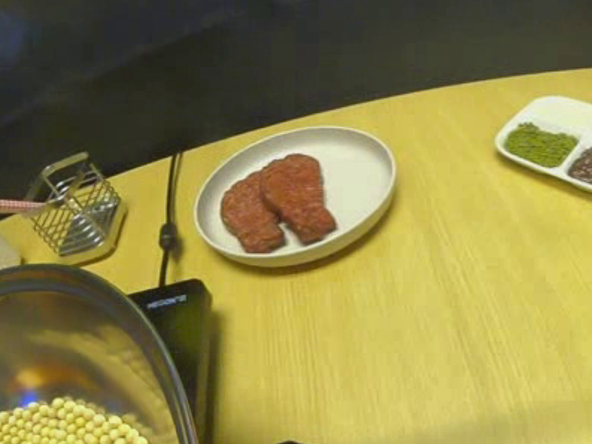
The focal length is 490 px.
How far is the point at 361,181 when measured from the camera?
1.597 ft

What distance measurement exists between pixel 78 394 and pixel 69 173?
0.430 metres

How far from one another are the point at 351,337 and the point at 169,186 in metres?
0.343

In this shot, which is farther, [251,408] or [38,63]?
[38,63]

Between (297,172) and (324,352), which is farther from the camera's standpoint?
(297,172)

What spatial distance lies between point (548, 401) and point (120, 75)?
25.04 inches

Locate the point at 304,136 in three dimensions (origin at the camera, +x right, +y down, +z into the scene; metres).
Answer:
(0.011, -0.114, 0.552)

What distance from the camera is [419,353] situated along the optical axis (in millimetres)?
318

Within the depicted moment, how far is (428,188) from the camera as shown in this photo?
458 mm

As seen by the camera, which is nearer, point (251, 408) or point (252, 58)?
point (251, 408)

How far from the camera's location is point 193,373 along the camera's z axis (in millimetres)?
295

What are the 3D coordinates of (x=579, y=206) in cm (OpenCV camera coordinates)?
(25.4, -2.7, 38.0)

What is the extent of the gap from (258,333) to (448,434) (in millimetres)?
179

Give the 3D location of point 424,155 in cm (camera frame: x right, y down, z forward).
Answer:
(13.8, -8.5, 50.4)

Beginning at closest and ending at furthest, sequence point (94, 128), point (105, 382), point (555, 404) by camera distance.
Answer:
point (105, 382), point (555, 404), point (94, 128)

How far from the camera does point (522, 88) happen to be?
568 mm

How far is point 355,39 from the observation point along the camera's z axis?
1.934 ft

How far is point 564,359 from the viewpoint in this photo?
0.900 feet

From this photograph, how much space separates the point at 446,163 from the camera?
48.2 cm

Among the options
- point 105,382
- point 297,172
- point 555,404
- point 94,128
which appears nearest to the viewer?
point 105,382

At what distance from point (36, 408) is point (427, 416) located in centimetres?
23.7

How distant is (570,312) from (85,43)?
2.111 ft

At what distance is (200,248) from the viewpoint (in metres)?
0.487
